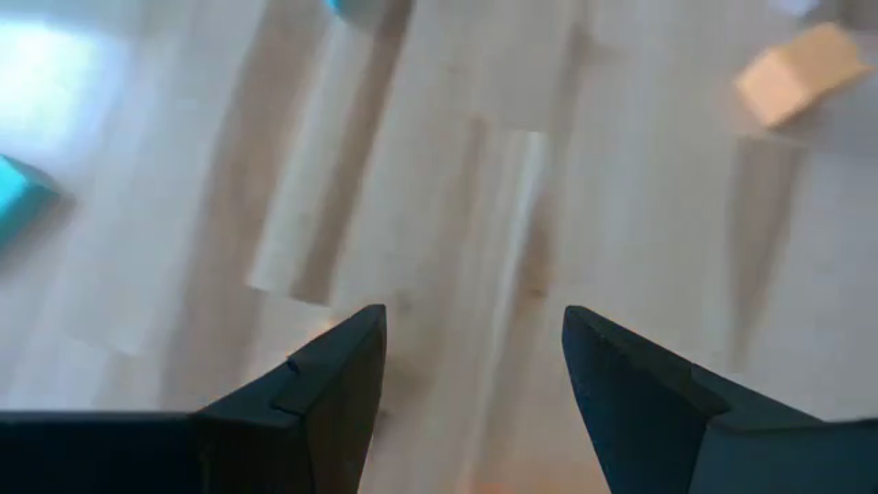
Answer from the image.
**After a vertical cut through the gripper's center, which piece, left or right, should I keep to get rid of the orange cube near (803, 69)?**
Left.

**In the camera image, which way does the gripper travel when it goes straight from the orange cube near (803, 69) over to the teal bar block near (29, 194): left or right?**
Left.

**Reading the image from its top edge downward, does the teal bar block near (29, 194) come before the orange cube near (803, 69)?**
No.

**If you spun the picture half a turn, which of the teal bar block near (29, 194) or the orange cube near (803, 69) would sit higher in the frame?**
The teal bar block.

**Suppose another picture is butted against this photo's right edge. Is the teal bar block near (29, 194) nearer that shared border than the opposite edge?**
No.

